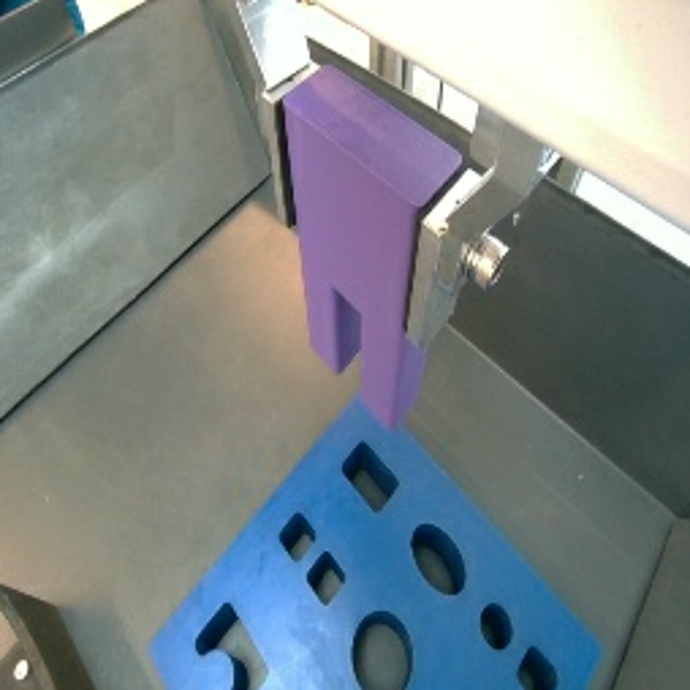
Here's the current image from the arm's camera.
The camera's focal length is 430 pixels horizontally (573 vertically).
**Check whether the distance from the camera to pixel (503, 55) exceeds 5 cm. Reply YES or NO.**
YES.

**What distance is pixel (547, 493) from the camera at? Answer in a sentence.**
The camera sees pixel (547, 493) at a depth of 39.0 cm.

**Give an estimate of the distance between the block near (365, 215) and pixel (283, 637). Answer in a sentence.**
Between the block near (365, 215) and pixel (283, 637), the distance is 26.3 cm.

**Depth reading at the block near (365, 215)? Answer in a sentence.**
Relative to the camera, the block near (365, 215) sits at a depth of 11.9 cm.

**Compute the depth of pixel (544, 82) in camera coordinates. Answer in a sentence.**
From the lens, pixel (544, 82) is about 6.8 cm away.

